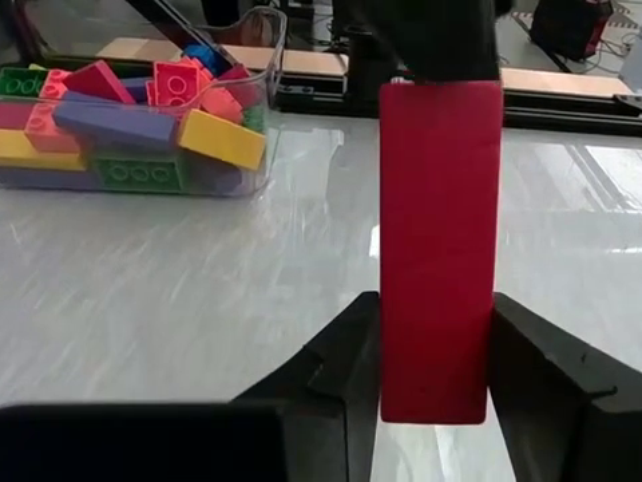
The lateral correction needed for the purple long brick at <113, 125> is to the left.
The long yellow plastic brick at <220, 139> lies at roughly 333 mm from the camera.
Compared with the fingertips, the small green block at <18, 82> sits off to the side by 317 mm to the left.
The small red block at <92, 81> is located 335 mm from the end effector's fingertips.
For the TCP to aim directly at the long yellow plastic brick at <220, 139>, the required in-plane correction is 136 mm to the left and 10 mm up.
In the gripper's camera frame, the direction toward the small green block at <18, 82> is up.
